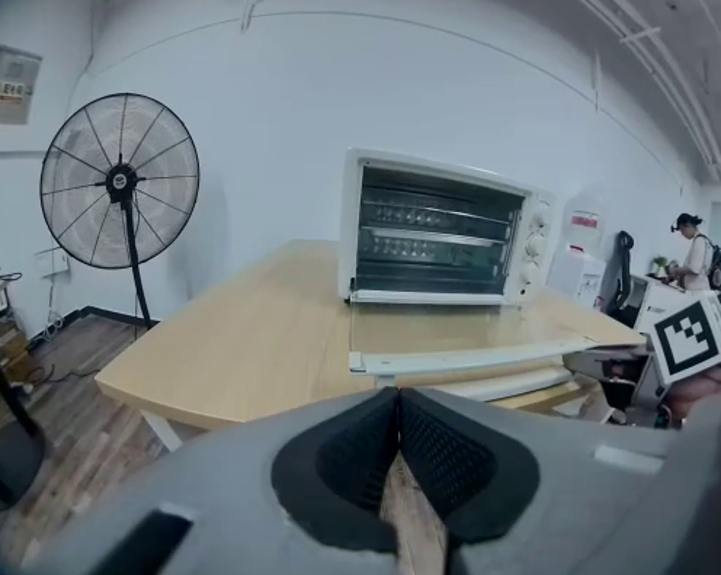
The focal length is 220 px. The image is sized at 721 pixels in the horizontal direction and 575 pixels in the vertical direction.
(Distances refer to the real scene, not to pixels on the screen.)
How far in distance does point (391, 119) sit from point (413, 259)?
3.480 feet

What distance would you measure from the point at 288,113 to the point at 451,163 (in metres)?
1.16

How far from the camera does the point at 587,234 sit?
986mm

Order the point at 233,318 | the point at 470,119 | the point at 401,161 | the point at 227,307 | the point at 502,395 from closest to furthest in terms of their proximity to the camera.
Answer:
the point at 502,395 → the point at 401,161 → the point at 233,318 → the point at 227,307 → the point at 470,119

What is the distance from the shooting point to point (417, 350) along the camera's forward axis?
0.953 ft

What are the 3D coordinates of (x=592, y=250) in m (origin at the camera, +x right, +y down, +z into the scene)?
(1.551, -0.249, 0.982)

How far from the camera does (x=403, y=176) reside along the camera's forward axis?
33.2 centimetres

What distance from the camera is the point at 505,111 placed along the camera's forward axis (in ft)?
3.11

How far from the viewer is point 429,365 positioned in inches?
7.64

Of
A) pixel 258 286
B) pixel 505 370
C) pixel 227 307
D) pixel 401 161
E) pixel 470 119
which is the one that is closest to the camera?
pixel 505 370

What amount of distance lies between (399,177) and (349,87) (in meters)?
1.10

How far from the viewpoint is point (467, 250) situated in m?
0.40

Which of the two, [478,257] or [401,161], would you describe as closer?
[401,161]

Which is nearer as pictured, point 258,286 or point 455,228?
point 455,228

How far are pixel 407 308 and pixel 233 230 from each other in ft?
4.02

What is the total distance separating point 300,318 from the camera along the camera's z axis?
0.36m

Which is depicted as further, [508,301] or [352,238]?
[508,301]

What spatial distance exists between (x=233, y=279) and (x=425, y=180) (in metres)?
0.47

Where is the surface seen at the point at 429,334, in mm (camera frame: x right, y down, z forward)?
(107, 76, 330)

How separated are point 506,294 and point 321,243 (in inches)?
33.06

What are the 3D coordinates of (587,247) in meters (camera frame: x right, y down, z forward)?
(1.521, -0.269, 0.997)

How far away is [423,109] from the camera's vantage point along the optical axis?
984 millimetres

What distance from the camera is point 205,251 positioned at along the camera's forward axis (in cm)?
125.4
